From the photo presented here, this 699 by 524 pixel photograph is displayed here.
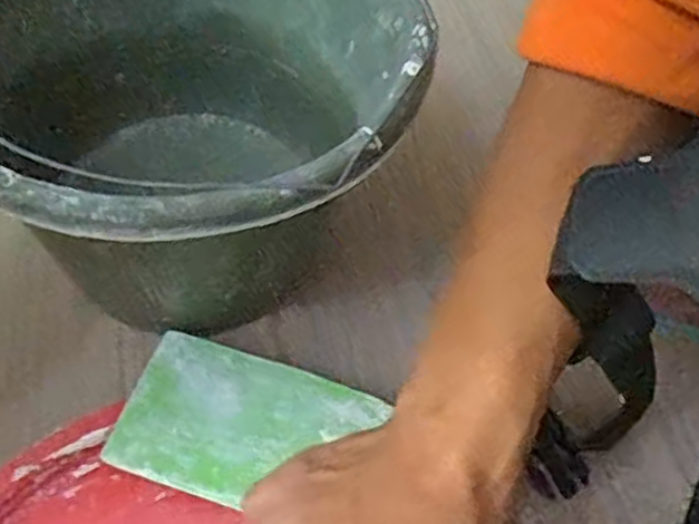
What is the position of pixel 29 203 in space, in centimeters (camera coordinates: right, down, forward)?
(-12.2, -2.2, 28.9)

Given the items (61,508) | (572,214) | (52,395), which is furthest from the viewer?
(52,395)

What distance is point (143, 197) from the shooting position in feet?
0.949

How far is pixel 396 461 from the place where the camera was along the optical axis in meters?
0.299

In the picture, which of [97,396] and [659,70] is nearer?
[659,70]

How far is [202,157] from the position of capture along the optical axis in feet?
1.565

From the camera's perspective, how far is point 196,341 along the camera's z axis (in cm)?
41.8

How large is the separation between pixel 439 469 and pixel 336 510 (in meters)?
0.042

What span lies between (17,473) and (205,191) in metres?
0.186

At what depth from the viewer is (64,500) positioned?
38.2 cm

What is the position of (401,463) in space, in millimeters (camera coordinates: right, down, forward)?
(20, 78, 297)

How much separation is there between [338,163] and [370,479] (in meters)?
0.125

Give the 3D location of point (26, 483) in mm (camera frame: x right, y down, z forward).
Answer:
(-159, 109, 373)

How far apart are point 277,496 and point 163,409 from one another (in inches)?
4.30

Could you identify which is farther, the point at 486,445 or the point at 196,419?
the point at 196,419

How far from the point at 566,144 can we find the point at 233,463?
0.721 feet

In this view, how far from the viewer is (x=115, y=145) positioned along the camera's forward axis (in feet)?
1.551

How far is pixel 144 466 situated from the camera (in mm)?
378

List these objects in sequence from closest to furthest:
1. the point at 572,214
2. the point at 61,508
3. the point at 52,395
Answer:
the point at 572,214 < the point at 61,508 < the point at 52,395

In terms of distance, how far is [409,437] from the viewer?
0.304 meters

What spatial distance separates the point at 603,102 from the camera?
0.294 m

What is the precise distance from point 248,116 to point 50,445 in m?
0.231
